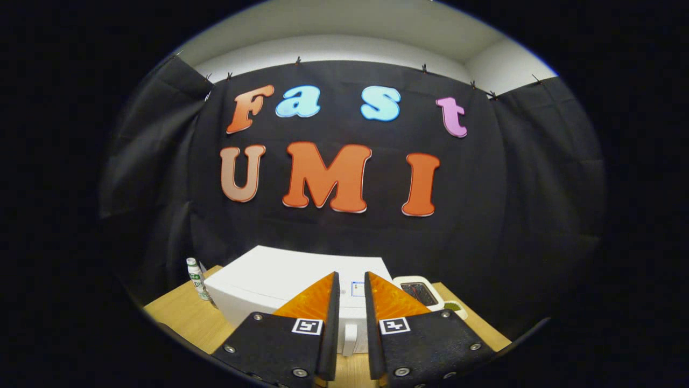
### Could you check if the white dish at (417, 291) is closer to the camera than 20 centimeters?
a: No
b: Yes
a

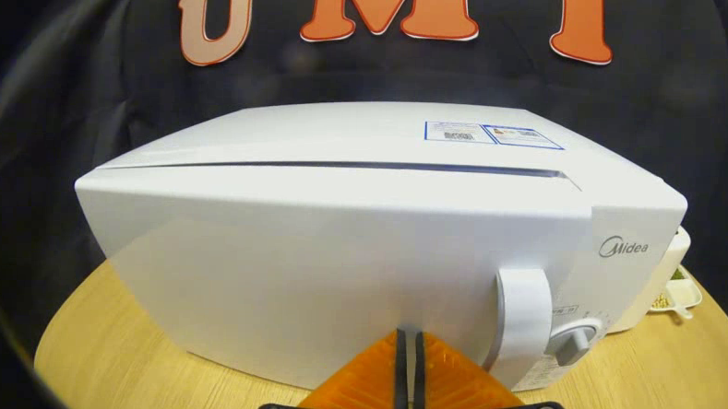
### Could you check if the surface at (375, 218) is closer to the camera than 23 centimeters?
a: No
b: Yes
b

